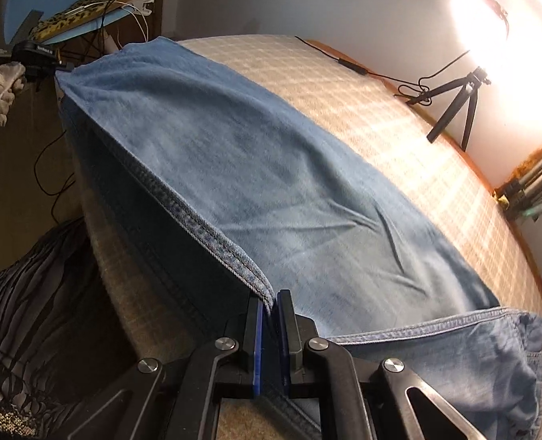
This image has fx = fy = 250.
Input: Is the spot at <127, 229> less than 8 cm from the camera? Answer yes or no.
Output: no
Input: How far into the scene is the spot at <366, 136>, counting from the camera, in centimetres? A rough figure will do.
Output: 29
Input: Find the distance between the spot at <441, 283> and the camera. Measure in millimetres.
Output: 181
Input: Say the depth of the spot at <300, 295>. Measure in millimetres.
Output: 145
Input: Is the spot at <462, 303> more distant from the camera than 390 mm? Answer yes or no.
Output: no
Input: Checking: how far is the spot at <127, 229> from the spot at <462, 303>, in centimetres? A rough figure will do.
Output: 29
